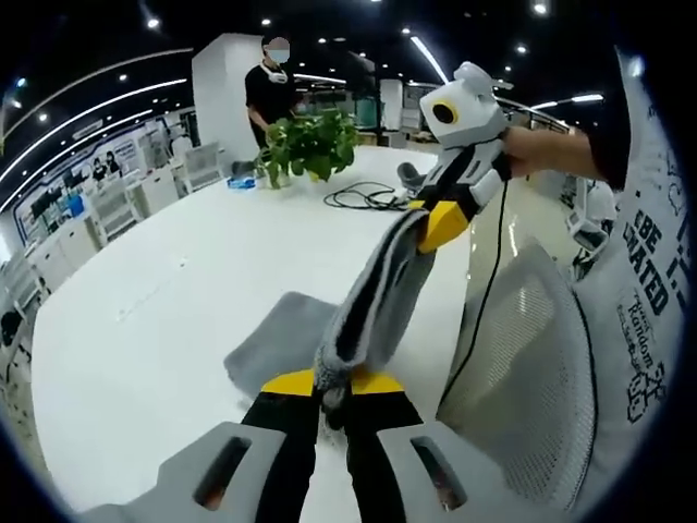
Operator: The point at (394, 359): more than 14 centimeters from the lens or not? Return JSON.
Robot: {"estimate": true}
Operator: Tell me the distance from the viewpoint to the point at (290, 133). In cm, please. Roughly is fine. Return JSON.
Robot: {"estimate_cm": 68}
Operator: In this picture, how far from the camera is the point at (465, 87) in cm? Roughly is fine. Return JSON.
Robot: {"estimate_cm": 15}
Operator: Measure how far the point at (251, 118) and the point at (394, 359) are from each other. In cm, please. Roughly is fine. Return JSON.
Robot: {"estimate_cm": 174}
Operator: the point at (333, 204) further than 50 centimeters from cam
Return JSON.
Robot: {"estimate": true}
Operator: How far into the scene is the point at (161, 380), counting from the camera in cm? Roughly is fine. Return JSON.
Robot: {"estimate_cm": 24}
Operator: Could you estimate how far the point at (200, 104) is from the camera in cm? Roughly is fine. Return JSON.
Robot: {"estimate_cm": 257}
